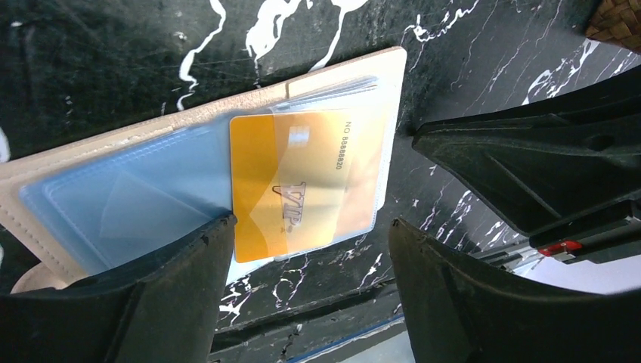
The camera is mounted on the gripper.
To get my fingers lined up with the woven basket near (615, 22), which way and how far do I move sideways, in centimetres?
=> Right: 19.3 cm.
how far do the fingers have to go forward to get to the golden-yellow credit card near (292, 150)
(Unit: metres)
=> 0.018 m.
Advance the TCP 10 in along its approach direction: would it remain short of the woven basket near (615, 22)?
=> No.
